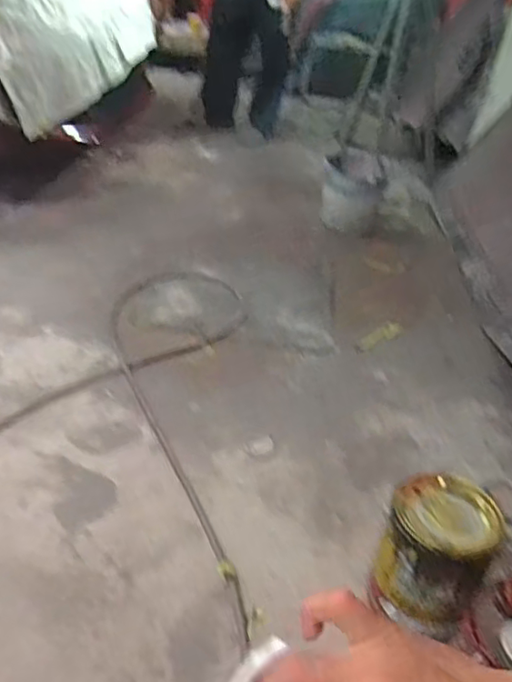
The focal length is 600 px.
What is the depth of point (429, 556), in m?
0.834
